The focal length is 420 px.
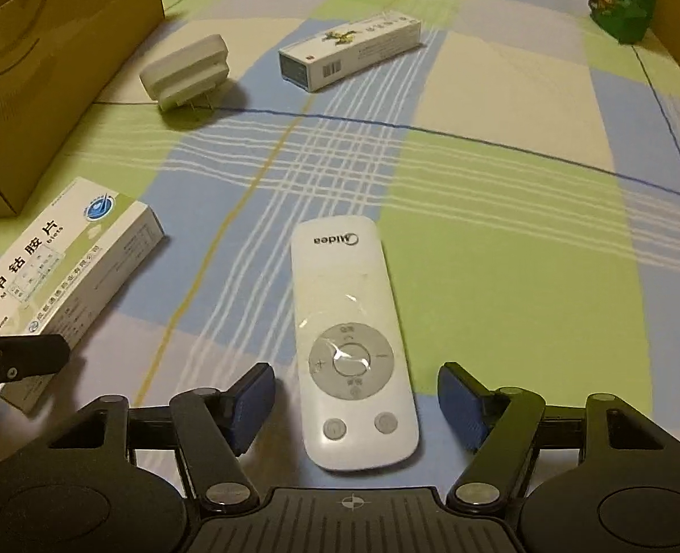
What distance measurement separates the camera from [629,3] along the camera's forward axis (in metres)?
0.33

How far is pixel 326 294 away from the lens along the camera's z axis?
178 millimetres

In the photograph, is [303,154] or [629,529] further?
[303,154]

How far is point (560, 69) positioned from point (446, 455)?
34.9cm

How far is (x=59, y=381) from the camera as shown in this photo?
16.8 cm

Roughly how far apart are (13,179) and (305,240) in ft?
0.73

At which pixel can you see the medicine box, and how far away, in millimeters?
(64, 262), 179 millimeters

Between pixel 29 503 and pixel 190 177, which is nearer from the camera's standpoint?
pixel 29 503

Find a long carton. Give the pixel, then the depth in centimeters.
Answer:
[351, 49], 29.1 centimeters

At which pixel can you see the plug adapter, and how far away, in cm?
(186, 72), 25.1 cm

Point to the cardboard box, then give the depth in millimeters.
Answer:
[29,74], 223 millimeters

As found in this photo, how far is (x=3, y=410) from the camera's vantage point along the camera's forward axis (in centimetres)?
15.7

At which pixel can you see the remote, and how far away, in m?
(351, 342), 0.165 m

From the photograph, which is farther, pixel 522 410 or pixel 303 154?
pixel 303 154

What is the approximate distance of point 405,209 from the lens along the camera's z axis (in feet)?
0.73

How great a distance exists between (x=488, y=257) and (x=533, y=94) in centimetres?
18.2

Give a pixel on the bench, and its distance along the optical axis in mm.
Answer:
[524,228], 213 mm

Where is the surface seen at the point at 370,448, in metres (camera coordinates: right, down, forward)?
(0.011, 0.062, 0.144)

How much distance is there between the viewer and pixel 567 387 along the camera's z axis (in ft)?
0.53

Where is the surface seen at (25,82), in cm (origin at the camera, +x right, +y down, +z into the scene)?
(-22.9, -13.8, 22.1)

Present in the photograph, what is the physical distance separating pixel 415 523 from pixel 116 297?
191 millimetres

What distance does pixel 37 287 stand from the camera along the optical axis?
0.17 m

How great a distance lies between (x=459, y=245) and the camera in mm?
208
